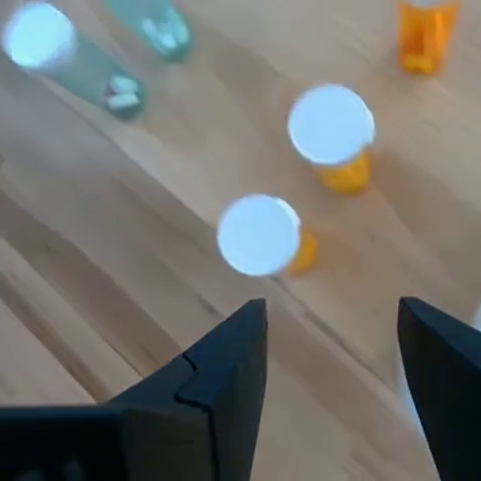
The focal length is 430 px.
[request] Check whether the width of the white cap at pixel column 330, row 124 is under 0.6 inches. Answer yes or no.
[reply] No.
[request] Depth-wise, which is further back, the white cap at pixel column 330, row 124 or the orange bottle at pixel column 433, row 34?
[reply] orange bottle
